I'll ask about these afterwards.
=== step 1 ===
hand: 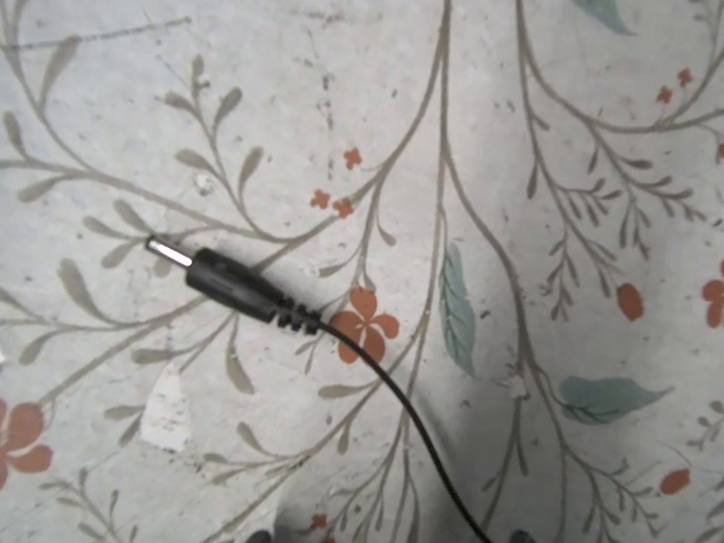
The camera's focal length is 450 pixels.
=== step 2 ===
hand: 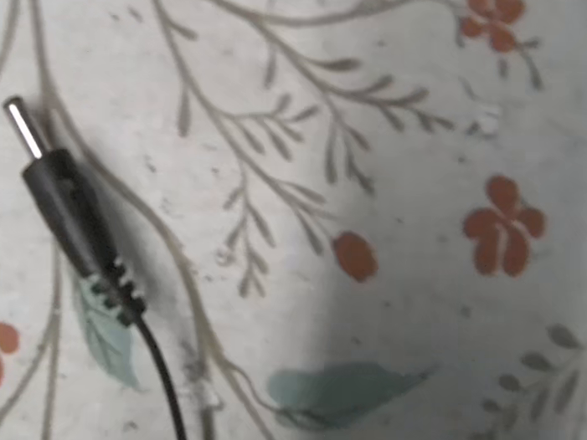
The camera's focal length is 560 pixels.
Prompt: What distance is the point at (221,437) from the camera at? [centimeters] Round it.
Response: 10 cm

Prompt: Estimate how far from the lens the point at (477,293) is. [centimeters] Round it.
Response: 11 cm

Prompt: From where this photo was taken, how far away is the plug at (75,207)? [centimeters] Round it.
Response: 8 cm

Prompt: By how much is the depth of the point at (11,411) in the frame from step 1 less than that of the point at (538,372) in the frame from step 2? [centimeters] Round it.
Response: 3 cm

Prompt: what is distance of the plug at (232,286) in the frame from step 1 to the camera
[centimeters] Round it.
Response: 9 cm

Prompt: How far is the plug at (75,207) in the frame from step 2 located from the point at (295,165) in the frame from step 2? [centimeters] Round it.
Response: 4 cm

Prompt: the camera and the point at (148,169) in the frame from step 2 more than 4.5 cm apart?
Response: yes

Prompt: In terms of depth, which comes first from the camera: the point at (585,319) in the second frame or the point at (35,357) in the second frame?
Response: the point at (35,357) in the second frame

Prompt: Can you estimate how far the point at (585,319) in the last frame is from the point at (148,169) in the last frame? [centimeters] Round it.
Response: 9 cm

